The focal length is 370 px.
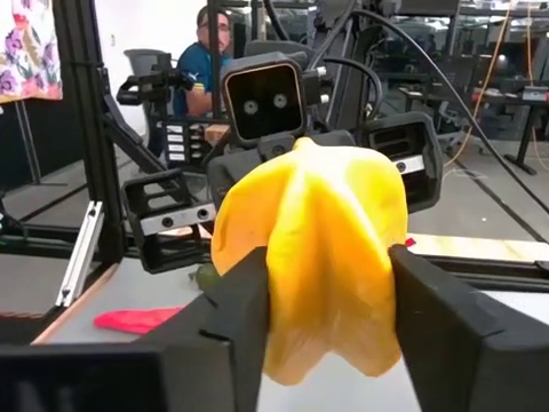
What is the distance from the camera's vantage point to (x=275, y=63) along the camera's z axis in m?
0.212

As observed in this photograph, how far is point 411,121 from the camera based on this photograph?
0.216 m

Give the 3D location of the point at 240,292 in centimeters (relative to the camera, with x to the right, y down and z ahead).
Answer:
(-0.7, 1.8, 7.7)

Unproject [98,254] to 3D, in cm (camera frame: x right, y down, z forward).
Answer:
(-26.7, 7.4, 58.7)

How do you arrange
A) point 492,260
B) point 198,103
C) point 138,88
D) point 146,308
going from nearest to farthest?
1. point 146,308
2. point 492,260
3. point 138,88
4. point 198,103

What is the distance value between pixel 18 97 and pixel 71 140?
692mm

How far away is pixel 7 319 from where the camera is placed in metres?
0.489

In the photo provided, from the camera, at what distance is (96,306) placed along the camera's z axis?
508 millimetres

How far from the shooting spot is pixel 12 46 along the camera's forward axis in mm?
2788

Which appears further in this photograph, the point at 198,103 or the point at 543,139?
the point at 543,139

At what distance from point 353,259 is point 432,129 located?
0.500ft

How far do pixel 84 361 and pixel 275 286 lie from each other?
0.059 meters

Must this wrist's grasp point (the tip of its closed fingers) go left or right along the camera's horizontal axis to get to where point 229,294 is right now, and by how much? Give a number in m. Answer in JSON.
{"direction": "left", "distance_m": 0.028}

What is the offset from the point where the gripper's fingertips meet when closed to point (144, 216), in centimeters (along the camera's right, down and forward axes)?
(-9.1, -1.1, 10.7)

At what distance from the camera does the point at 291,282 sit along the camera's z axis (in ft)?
0.301

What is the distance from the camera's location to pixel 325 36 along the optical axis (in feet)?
1.224

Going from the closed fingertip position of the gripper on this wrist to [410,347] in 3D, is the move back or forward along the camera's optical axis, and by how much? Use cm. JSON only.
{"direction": "back", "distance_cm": 2.3}

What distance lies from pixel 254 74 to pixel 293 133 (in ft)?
0.136

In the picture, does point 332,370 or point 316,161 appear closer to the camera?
point 316,161

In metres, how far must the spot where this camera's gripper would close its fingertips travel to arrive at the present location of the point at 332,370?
0.338

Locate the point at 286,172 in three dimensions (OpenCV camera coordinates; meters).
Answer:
(0.003, -0.009, 0.101)

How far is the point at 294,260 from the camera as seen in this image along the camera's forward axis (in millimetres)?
92

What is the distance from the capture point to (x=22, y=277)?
1.885 feet

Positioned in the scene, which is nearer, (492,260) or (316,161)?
(316,161)

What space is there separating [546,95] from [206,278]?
13.412 ft

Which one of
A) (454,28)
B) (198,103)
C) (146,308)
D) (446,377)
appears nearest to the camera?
(446,377)

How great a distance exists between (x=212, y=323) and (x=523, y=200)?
11.794ft
